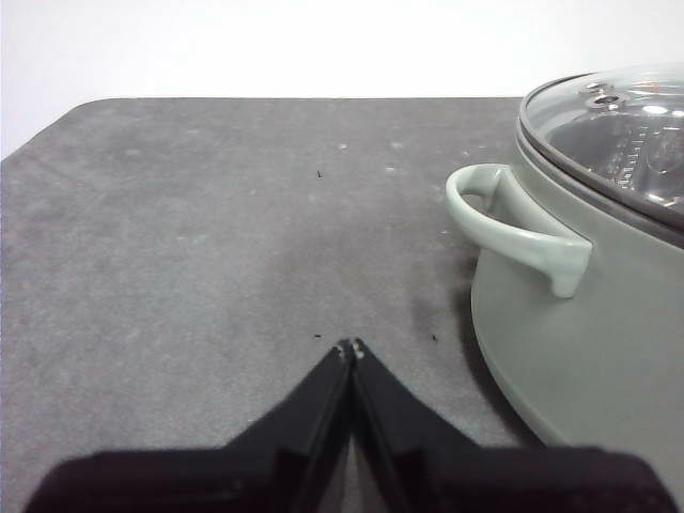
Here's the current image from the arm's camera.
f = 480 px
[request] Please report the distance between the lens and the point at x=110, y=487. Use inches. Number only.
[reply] 2.1
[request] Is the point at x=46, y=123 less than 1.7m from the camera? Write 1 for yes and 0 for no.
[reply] 1
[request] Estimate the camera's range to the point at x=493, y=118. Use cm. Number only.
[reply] 66.3
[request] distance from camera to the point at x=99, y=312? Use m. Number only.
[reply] 0.323
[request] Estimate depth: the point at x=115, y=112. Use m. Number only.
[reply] 0.673
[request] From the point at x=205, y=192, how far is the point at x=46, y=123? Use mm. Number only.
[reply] 450
